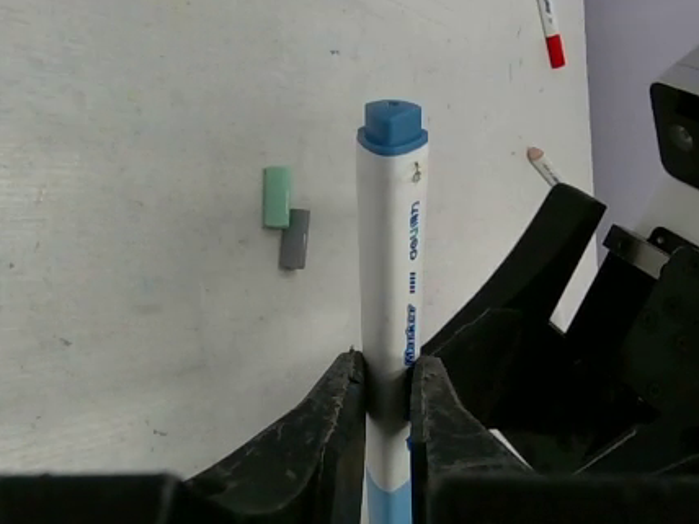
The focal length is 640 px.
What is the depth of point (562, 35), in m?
0.634
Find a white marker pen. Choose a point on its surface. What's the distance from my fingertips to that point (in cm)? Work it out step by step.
Where the fingertips would meet: pixel (392, 370), depth ≈ 14.9 cm
White marker pen: pixel (392, 137), depth ≈ 11.0 cm
Forward = object depth - fingertip depth = 11.0 - 14.9 = -3.9 cm
Right of the fingertips ≈ 0.1 cm
Down from the fingertips ≈ -4.4 cm
Total distance = sqrt(forward^2 + right^2 + down^2) = sqrt((-3.9)^2 + 0.1^2 + (-4.4)^2) = 5.9 cm
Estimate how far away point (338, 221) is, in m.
0.368
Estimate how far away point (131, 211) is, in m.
0.264
